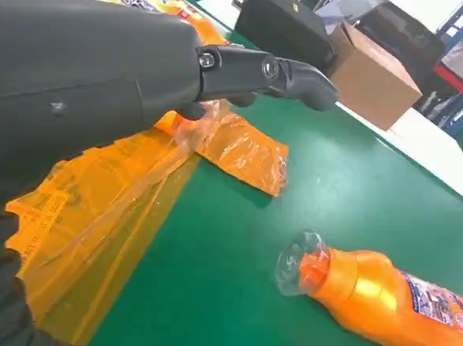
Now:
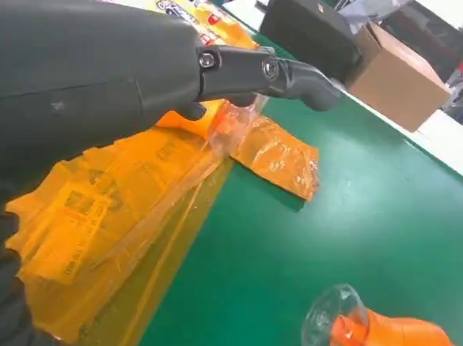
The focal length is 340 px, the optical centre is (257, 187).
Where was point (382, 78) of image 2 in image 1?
[355, 77]
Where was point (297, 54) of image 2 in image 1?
[272, 53]
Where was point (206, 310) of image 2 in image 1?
[164, 304]
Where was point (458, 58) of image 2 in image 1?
[433, 59]
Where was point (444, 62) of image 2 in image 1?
[419, 64]
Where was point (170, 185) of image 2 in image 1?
[132, 180]
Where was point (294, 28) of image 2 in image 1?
[268, 27]
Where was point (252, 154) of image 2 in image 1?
[219, 150]
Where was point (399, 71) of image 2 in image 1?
[371, 71]
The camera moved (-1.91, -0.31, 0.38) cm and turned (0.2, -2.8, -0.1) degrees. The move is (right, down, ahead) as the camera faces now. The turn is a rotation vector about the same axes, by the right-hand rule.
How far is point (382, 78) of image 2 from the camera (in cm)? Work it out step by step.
In image 1: (355, 77)
Lens distortion: small
Without the rotation = (355, 77) rotated by (-0.2, 2.8, 0.1) degrees = (373, 77)
Disparity in x = 373 - 382 = -9 px, too small to triangulate
Depth by eye ≈ 73.9 cm
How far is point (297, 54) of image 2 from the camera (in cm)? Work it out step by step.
In image 1: (272, 53)
Lens distortion: small
Without the rotation = (272, 53) rotated by (-0.2, 2.8, 0.1) degrees = (289, 54)
Disparity in x = 289 - 297 = -8 px, too small to triangulate
Depth by eye ≈ 76.7 cm
